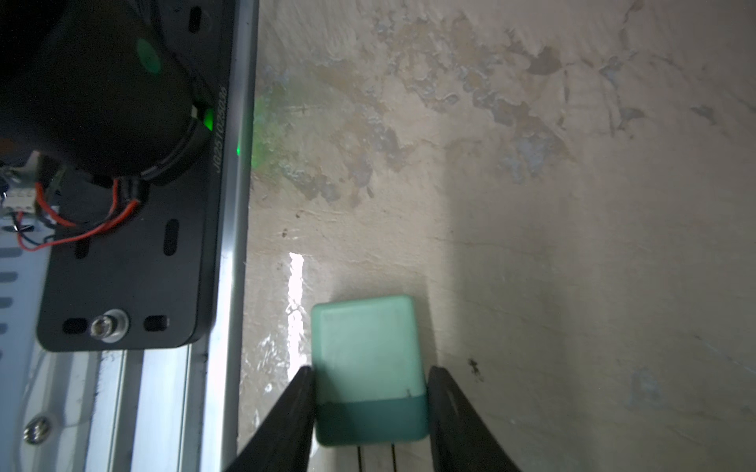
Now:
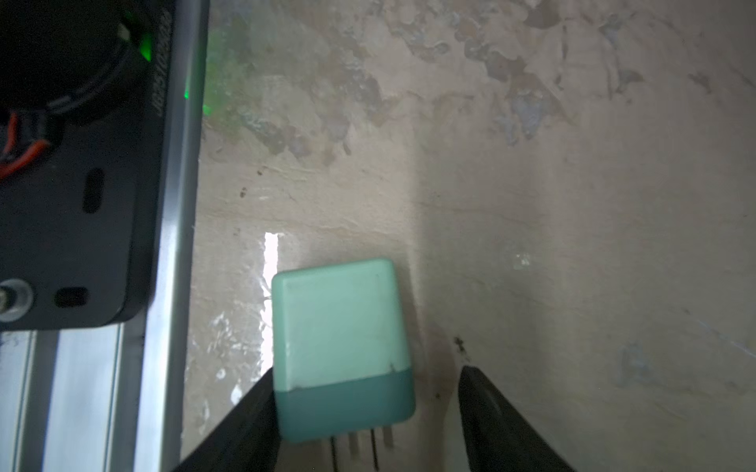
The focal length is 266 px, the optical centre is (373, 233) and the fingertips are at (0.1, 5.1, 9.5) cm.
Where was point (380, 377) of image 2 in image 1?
[398, 400]
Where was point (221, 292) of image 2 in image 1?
[267, 318]
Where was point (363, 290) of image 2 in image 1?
[385, 323]
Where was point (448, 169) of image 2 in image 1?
[460, 207]
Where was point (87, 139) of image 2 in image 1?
[166, 196]
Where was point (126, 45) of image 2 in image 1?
[197, 122]
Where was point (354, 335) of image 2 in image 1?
[378, 361]
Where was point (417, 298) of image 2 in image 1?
[435, 324]
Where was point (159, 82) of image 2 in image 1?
[218, 145]
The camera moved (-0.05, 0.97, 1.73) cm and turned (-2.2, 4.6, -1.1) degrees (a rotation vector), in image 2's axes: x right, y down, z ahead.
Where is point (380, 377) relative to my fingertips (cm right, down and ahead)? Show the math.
In image 1: (398, 400)
Lens distortion: small
Corrected for the turn = (398, 400) rotated by (2.2, -4.6, 1.1) degrees = (373, 386)
Parallax in y = 386 - 377 = 9 px, too small to triangulate
Estimated depth ≈ 7.7 cm
Right of the camera ≈ 0.2 cm
Down from the camera ≈ 3.9 cm
From the fingertips = (right, down, depth) - fingertips = (0.2, 3.9, 7.7) - (0.1, 5.1, 9.5) = (0.1, -1.2, -1.8) cm
Is that point where the fingertips would close? no
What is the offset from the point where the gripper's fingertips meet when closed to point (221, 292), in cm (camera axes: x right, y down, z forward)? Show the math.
In image 1: (267, 318)
Lens distortion: small
Corrected for the turn = (267, 318) rotated by (2.2, -4.6, 1.1) degrees = (241, 307)
Parallax in x = 241 - 221 = 20 px
Pixels from centre = 241 - 373 = -132 px
Depth = (focal length × move right - pixels from centre × move ahead) / parallax = (266 × (-0.05) - (-132) × 1.73) / 20 = (-13.3 - (-228.36)) / 20 = 215.06 / 20 = 10.8 cm
Right of the camera ≈ -6.2 cm
Down from the camera ≈ 2.2 cm
From the fingertips = (right, down, depth) - fingertips = (-6.2, 2.2, 10.8) - (0.1, 5.1, 9.5) = (-6.3, -2.9, 1.3) cm
Is that point where the fingertips would close? no
